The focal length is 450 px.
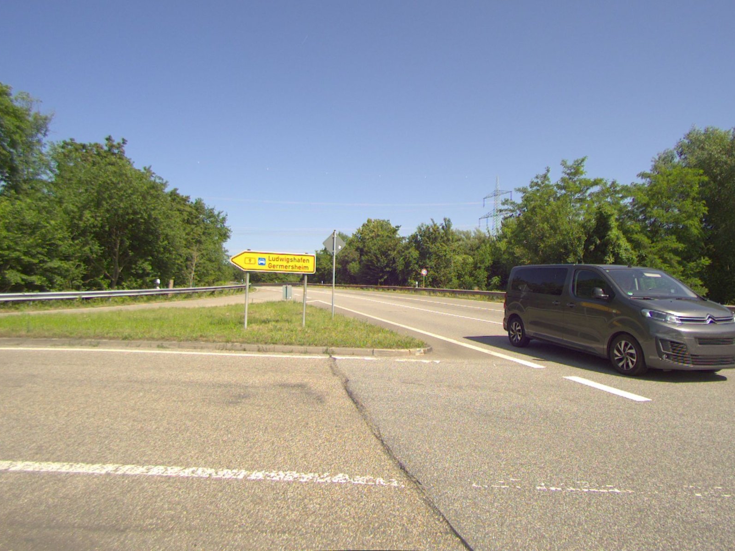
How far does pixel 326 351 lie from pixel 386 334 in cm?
170

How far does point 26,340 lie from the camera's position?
9.30m

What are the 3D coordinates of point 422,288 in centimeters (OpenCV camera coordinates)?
(563, 130, 4616)

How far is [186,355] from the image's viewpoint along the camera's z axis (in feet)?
27.0

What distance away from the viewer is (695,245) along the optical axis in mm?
34491

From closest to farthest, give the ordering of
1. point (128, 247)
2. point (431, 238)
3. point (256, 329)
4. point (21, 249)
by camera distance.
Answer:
point (256, 329) → point (21, 249) → point (128, 247) → point (431, 238)

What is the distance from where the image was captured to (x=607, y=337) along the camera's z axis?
7.89m

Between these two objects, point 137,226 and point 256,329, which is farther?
point 137,226

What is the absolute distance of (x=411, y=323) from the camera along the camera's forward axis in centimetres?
1514

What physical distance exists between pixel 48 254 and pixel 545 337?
28105mm

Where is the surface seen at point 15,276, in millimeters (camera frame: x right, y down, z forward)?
(-18781, 70, 24365)

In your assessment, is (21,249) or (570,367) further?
(21,249)

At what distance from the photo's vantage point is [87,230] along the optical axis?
34.4m

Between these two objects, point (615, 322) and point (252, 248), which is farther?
point (252, 248)

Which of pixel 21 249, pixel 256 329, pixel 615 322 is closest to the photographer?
pixel 615 322

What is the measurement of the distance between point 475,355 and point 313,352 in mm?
3172

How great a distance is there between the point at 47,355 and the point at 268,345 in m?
3.77

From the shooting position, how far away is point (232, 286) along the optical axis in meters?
41.7

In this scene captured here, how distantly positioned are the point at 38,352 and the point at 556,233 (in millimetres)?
27962

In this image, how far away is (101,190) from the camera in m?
30.2

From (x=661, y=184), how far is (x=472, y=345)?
90.8 ft

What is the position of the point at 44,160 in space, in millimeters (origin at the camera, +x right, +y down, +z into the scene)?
(-25804, -8778, 36442)

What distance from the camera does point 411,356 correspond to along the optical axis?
8442mm
